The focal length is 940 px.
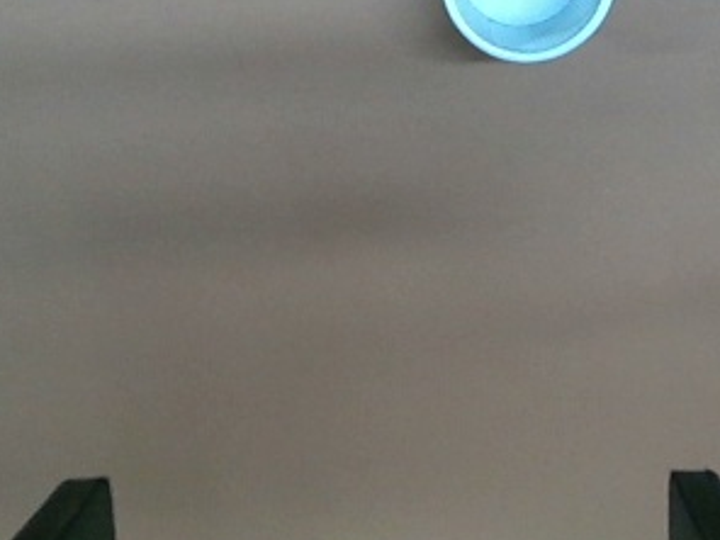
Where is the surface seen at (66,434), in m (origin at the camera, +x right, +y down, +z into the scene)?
(-0.208, 0.115, 0.720)

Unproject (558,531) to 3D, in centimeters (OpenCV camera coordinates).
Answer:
(14.4, 18.7, 69.4)

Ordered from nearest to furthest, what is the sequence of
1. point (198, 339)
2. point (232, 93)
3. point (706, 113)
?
point (706, 113) < point (232, 93) < point (198, 339)

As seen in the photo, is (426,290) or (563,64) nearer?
(563,64)

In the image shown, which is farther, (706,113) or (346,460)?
(346,460)

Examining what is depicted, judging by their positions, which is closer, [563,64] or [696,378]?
[563,64]

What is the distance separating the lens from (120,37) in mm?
602

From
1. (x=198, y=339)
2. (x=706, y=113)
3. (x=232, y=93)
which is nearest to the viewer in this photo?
(x=706, y=113)

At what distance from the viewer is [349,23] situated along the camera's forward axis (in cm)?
57.8

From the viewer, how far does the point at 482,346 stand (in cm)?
64.7

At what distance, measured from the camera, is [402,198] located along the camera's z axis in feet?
2.019

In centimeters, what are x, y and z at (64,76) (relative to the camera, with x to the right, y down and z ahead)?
(-19.0, -12.6, 61.7)

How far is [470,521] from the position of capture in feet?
2.298

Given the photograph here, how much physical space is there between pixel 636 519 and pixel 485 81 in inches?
13.17

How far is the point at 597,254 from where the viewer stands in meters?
0.611

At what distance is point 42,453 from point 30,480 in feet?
0.083

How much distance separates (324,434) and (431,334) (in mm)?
110

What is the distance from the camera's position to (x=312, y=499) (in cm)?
71.2

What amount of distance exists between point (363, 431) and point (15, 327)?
0.831ft

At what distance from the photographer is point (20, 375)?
707mm

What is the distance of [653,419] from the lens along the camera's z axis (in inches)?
25.59

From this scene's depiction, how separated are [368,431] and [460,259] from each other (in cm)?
14.6

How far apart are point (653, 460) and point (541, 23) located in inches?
12.61
